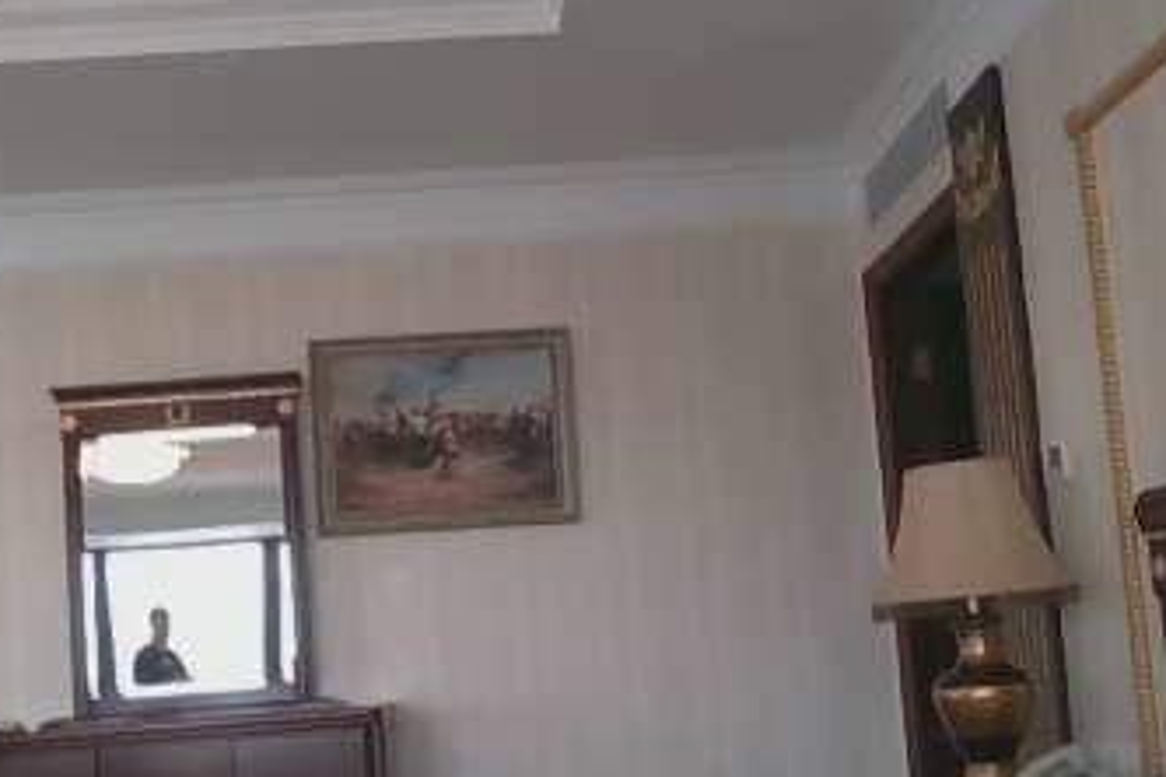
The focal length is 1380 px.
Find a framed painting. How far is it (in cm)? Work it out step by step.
Location: (442, 435)
Endpoints: (317, 439), (572, 425)
Span in the image = sqrt((572 - 317)^2 + (439 - 425)^2) = 255 px
Real span: about 78.8 cm
Depth = focal length * real span / span in the image = 1380 * 78.8 / 255 = 426.4 cm
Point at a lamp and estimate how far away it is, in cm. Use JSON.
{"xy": [964, 551], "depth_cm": 284.7}
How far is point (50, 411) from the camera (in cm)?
419.1
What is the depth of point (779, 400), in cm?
431.7
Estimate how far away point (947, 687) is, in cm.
294.9
